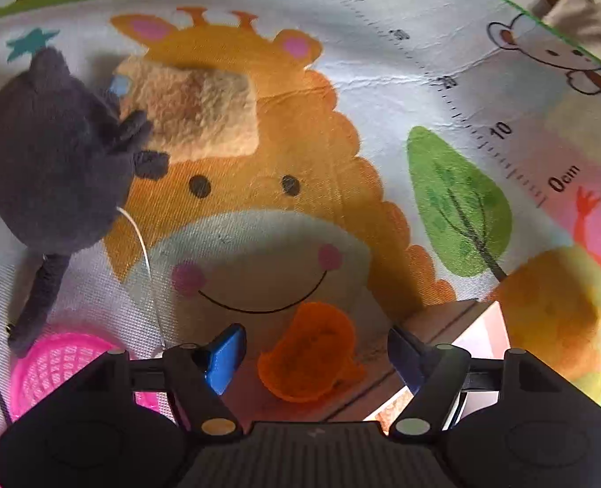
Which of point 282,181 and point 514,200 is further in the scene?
point 514,200

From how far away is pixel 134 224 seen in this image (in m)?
0.163

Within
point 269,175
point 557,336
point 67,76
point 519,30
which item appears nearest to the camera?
point 67,76

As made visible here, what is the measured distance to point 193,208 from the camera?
0.597 feet

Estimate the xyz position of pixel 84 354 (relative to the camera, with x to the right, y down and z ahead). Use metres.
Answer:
(-0.108, 0.054, 0.131)

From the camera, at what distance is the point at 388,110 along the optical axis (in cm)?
28.9

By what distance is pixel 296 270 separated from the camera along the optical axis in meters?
0.204

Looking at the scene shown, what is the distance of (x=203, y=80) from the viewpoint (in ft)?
0.583

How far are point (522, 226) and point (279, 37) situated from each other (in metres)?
0.306

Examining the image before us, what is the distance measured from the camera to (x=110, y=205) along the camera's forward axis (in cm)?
11.9

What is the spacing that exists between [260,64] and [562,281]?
339 mm

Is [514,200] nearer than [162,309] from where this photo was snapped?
No

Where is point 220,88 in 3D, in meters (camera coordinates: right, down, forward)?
(-0.048, -0.093, 0.179)

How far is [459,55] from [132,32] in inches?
16.86

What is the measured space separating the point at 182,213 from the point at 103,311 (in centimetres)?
7.0

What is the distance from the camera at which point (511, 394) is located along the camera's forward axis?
5.8cm

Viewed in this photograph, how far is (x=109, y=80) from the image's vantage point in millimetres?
163

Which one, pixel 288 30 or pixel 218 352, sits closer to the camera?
pixel 218 352

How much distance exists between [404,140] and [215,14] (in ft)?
0.685

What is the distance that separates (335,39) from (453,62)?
0.209m

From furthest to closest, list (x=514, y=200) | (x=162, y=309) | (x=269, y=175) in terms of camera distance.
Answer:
1. (x=514, y=200)
2. (x=269, y=175)
3. (x=162, y=309)

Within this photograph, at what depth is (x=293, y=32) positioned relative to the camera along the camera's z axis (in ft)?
0.846

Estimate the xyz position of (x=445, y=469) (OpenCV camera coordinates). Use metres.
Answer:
(0.024, 0.037, 0.041)
